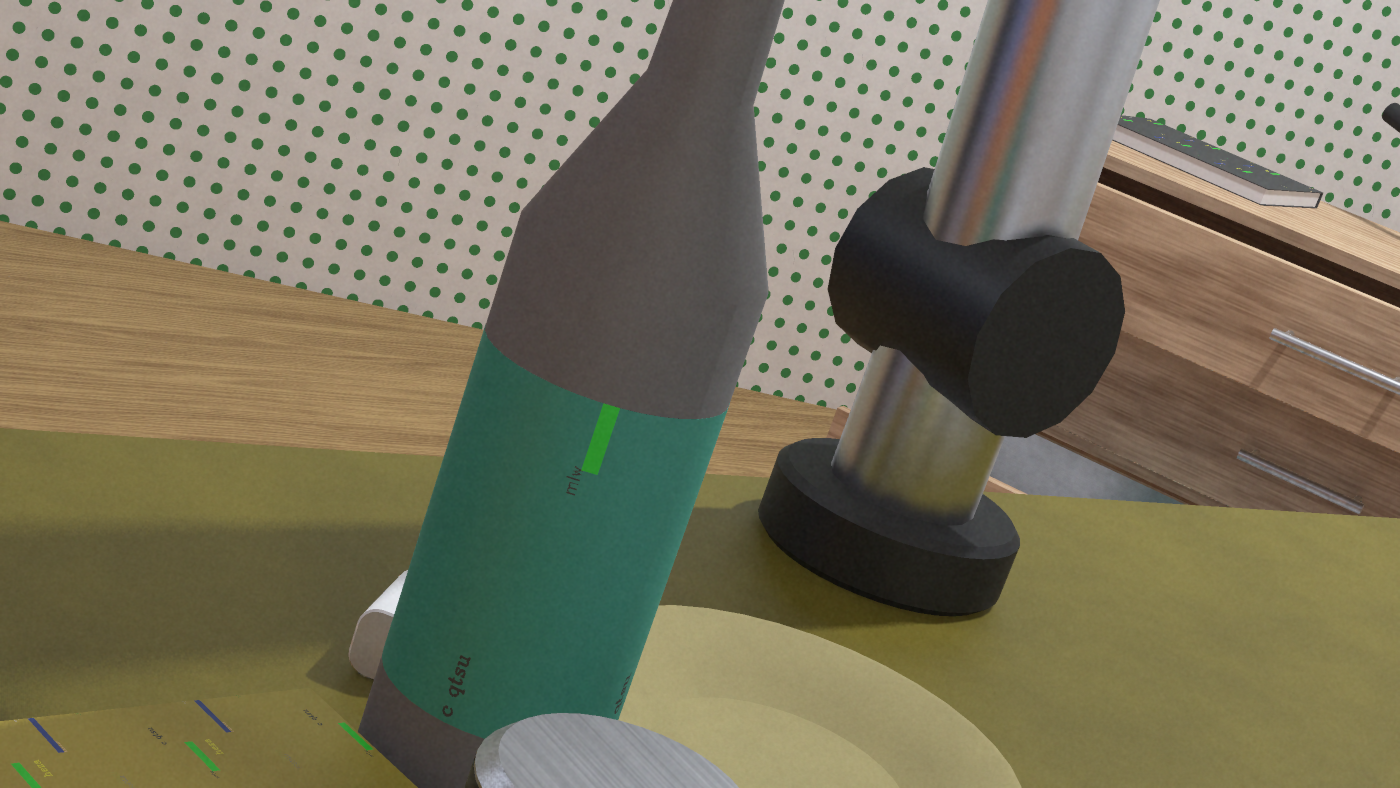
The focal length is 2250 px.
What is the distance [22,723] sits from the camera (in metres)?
0.61

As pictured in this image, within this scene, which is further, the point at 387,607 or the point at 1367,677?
the point at 1367,677

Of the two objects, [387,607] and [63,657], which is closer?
[63,657]

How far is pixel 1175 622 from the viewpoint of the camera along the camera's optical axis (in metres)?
1.09

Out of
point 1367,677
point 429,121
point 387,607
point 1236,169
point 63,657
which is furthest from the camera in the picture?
point 429,121

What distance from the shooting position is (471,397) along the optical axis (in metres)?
0.66

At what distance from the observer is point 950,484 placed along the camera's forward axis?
995 mm

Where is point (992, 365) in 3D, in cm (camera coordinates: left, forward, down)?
(-12.4, 95.3, -1.2)

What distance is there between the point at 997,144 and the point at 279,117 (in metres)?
2.32

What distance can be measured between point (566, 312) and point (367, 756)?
0.478 feet

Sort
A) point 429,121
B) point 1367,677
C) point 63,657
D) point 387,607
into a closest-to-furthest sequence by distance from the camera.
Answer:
point 63,657 < point 387,607 < point 1367,677 < point 429,121

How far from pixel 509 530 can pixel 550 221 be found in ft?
0.29

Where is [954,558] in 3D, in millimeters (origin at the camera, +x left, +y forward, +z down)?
(-111, 981, 72)

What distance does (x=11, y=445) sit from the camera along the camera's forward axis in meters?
0.84

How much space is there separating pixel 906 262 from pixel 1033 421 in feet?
0.29

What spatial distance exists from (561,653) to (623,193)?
0.448 ft

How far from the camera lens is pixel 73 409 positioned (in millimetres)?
2560

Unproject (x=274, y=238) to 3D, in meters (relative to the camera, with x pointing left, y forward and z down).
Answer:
(0.607, 3.204, -0.222)

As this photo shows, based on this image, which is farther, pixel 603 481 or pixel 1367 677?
pixel 1367 677

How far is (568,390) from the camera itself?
631mm

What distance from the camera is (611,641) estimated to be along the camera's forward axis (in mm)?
663

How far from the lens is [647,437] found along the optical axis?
63.7cm

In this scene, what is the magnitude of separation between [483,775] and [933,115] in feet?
9.85
